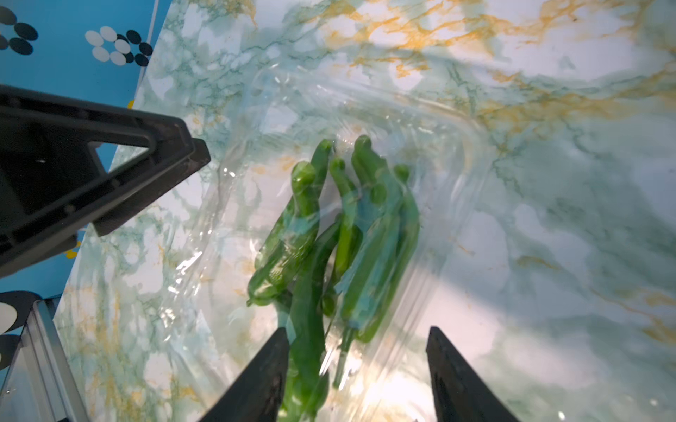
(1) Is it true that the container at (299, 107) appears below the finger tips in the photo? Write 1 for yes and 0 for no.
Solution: 0.
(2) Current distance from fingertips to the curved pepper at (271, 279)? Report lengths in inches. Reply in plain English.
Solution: Straight-line range from the fingertips to the curved pepper at (271, 279): 2.7 in.
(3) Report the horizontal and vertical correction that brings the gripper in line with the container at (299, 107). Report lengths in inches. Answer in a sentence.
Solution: To center the container on the tool axis, the gripper moves 1.8 in left and 2.7 in up.
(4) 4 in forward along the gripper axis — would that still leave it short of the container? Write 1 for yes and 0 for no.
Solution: 1
